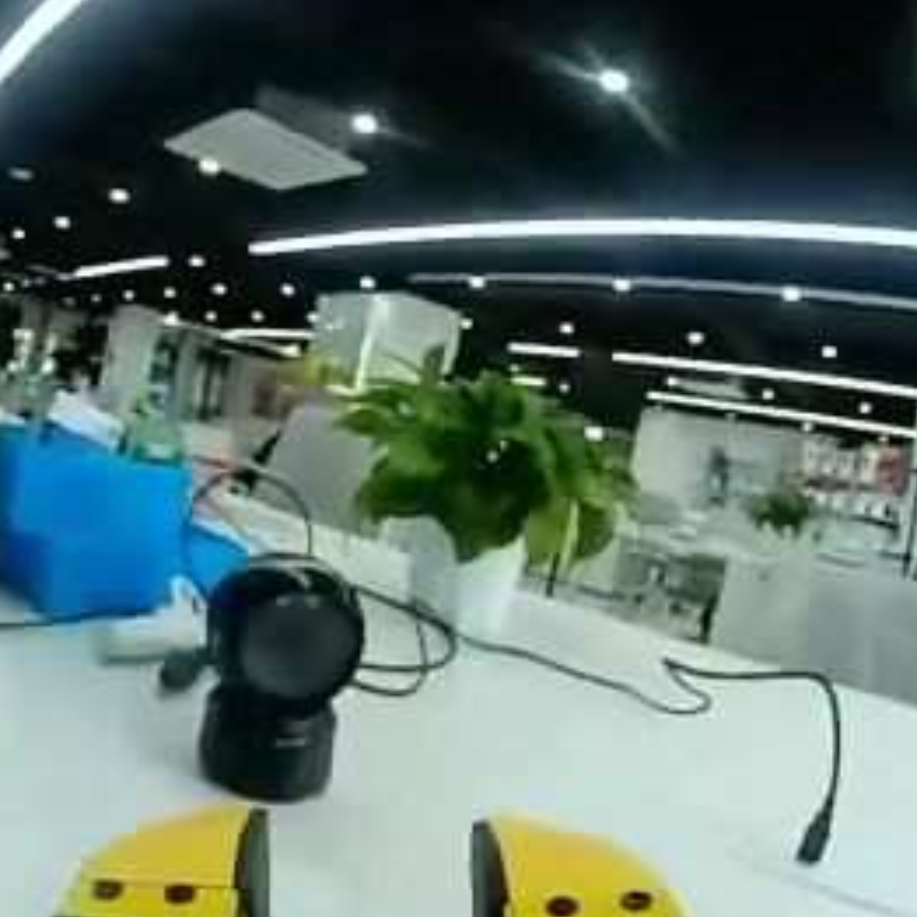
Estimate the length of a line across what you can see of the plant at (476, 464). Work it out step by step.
Real size ≈ 33.9 cm
Edge pixels: (352, 409), (614, 526)
Apparent size = sqrt((614 - 352)^2 + (526 - 409)^2) = 287 px
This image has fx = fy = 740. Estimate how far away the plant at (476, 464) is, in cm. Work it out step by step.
Distance = focal length * real size / apparent size = 740 * 33.9 / 287 = 87.4 cm
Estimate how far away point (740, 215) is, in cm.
375.4
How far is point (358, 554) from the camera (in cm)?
126.8
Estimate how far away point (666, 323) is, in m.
4.854
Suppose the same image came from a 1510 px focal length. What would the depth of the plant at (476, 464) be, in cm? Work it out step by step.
Distance = focal length * real size / apparent size = 1510 * 33.9 / 287 = 178.4 cm
